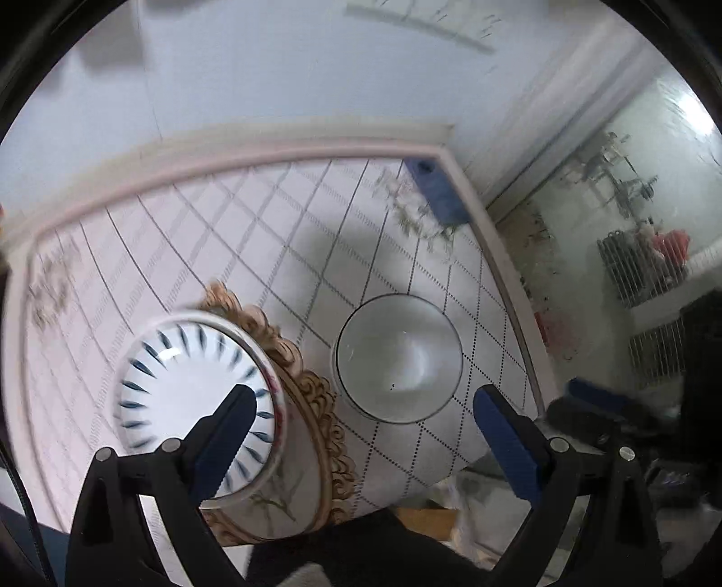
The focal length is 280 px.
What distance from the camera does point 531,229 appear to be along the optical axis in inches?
22.00

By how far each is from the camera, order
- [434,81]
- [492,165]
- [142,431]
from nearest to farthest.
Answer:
[142,431] → [434,81] → [492,165]

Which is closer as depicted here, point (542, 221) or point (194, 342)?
point (194, 342)

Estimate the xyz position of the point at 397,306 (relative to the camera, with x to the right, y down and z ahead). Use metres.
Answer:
(0.032, 0.001, 0.254)

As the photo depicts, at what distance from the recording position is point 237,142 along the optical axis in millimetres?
395

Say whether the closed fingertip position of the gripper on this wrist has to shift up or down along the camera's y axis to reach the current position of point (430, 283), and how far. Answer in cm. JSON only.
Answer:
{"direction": "up", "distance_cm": 6.7}

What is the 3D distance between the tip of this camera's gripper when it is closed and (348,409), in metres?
0.20

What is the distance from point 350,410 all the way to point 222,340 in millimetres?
166

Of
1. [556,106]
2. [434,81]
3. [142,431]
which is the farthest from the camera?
[434,81]

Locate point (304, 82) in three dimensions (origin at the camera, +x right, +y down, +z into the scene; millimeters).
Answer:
(-95, -362, 335)

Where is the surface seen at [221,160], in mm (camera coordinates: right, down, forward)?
(-249, -253, 390)

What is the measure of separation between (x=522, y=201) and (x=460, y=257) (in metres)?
0.26

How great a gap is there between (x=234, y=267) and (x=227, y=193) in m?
0.14

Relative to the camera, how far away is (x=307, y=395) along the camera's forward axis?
0.987 ft

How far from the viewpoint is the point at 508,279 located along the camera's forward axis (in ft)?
1.47

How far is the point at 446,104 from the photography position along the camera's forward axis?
17.17 inches

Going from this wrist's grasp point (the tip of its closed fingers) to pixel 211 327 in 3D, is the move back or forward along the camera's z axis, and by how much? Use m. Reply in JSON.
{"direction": "forward", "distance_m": 0.118}

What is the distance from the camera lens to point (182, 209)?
348mm

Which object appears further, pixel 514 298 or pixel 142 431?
pixel 514 298

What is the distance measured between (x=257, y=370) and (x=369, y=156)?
424 millimetres

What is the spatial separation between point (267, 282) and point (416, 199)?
292mm

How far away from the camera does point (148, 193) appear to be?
0.34 metres

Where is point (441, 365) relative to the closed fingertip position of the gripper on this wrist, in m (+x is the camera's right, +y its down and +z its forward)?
(0.076, 0.023, 0.127)

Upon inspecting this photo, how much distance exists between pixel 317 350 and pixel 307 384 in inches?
1.74

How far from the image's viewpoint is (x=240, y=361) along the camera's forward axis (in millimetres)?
255

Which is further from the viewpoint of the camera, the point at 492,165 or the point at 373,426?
the point at 492,165

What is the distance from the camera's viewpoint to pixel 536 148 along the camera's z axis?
0.39 meters
